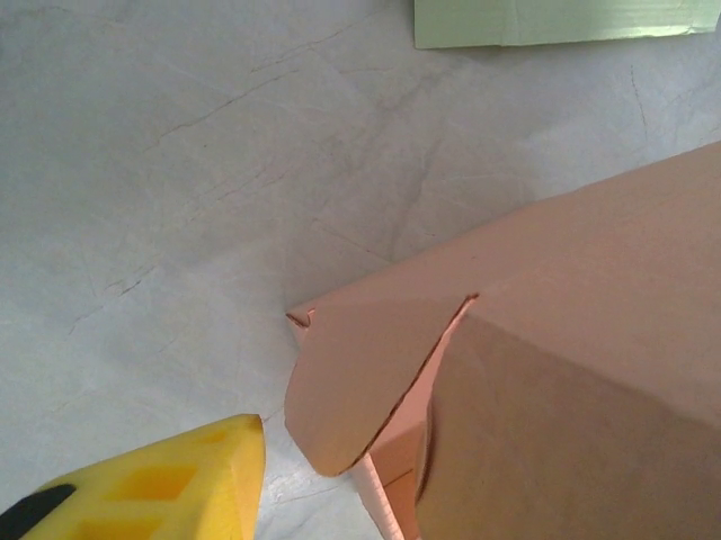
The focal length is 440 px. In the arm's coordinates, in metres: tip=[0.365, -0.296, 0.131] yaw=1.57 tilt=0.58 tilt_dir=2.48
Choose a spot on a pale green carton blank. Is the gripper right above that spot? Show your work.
Pale green carton blank: pixel (446, 23)
Going straight down, the gripper lands at: (262, 351)
Offset right in the picture ≈ 0.086 m
Offset up in the picture ≈ 0.153 m
Picture right, in the arm's axes = (cos(yaw), sin(yaw)) = (cos(1.57), sin(1.57)) = (0.001, 1.000)
Picture up, in the arm's axes = (-sin(yaw), cos(yaw)) = (-1.000, 0.001)
Move = offset right · picture right + offset up · picture up = 0.086 · (0.001, 1.000) + 0.153 · (-1.000, 0.001) = (-0.153, 0.086) m
Target = tip + move = (0.365, -0.296) + (-0.153, 0.086) = (0.212, -0.210) m
Length of the move = √((-0.153)² + 0.086²) = 0.176 m
Lined up (within 0.02 m)? 0.176 ≥ 0.02, so no
